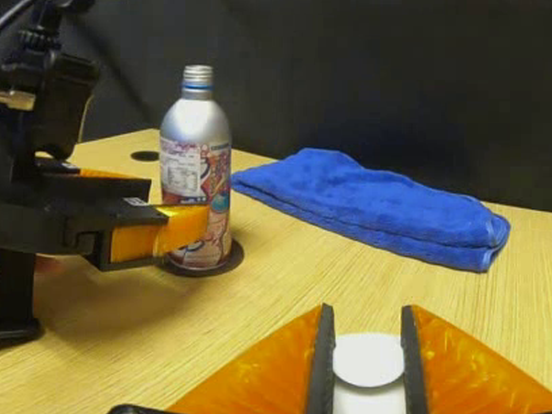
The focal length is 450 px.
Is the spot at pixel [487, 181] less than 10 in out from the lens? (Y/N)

N

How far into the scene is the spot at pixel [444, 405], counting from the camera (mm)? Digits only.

97

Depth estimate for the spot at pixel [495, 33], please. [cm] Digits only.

44.4

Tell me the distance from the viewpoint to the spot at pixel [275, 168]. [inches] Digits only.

24.2

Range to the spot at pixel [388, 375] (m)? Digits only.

0.118

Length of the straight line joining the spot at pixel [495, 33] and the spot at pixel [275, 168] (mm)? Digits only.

366

